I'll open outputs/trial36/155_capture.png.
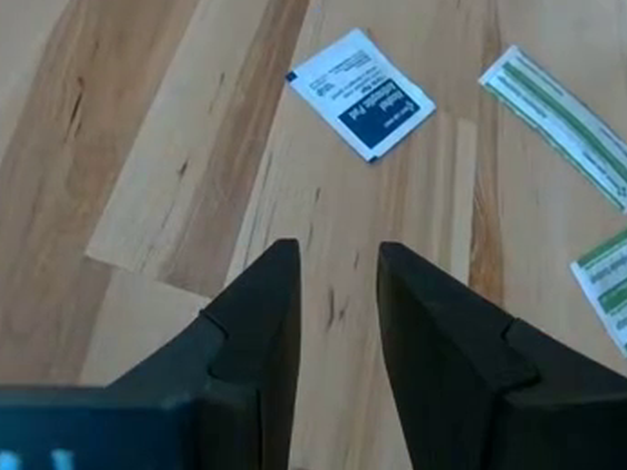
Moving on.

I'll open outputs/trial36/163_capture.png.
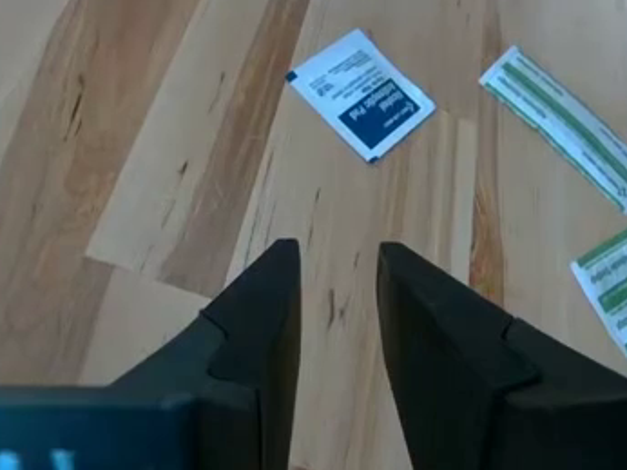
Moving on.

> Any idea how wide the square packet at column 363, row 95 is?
51 mm
